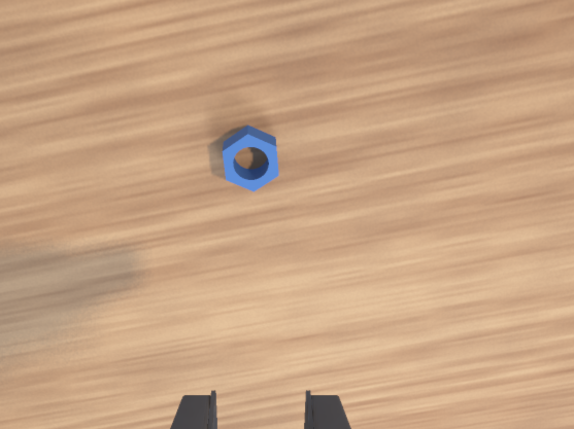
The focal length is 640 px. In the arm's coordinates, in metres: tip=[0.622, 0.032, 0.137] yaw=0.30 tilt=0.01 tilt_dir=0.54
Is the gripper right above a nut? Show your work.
Nut: pixel (250, 175)
Going straight down, the gripper lands at: (258, 217)
Offset right in the image ≈ -0.003 m
Offset up in the image ≈ 0.017 m
Image right, in the arm's axes = (cos(yaw), sin(yaw)) = (cos(0.30), sin(0.30)) = (0.955, 0.296)
Image up, in the arm's axes = (-sin(yaw), cos(yaw)) = (-0.296, 0.955)
Move = offset right × image right + offset up × image up = -0.003 × (0.955, 0.296) + 0.017 × (-0.296, 0.955) = (-0.008, 0.015) m
New position = tip + move = (0.622, 0.032) + (-0.008, 0.015) = (0.614, 0.047) m
Length of the move = √((-0.008)² + 0.015²) = 0.017 m
Lined up (within 0.02 m)? 0.017 < 0.02, so yes
